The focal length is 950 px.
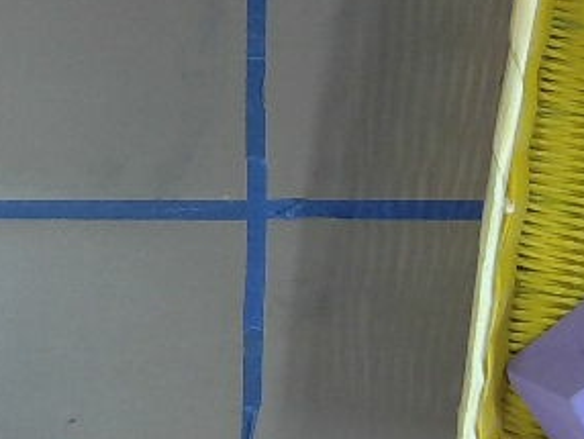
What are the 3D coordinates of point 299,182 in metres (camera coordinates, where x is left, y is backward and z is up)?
(-0.003, -0.480, 0.019)

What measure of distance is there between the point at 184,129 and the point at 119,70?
1.73 inches

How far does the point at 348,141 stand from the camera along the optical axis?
0.481m

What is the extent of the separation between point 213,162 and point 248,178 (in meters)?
0.019

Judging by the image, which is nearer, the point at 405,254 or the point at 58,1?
the point at 58,1

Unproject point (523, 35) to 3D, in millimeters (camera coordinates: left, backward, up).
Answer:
(-97, -410, 78)

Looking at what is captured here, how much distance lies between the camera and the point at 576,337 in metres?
0.467

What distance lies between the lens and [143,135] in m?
0.468

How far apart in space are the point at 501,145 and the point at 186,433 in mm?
213

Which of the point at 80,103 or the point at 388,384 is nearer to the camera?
the point at 80,103

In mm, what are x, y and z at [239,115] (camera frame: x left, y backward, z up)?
(26, -473, 52)

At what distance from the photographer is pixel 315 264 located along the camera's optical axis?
1.593 feet

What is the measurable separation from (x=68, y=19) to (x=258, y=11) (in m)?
0.094

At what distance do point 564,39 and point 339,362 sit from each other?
19.5 cm

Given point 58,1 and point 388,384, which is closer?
point 58,1

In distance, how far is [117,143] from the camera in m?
0.467

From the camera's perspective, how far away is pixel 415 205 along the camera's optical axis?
48.9cm

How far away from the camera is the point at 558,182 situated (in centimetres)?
48.7

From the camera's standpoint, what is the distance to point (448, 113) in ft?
1.596

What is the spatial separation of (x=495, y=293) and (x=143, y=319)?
0.563 feet

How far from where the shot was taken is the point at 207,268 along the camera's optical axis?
18.85 inches
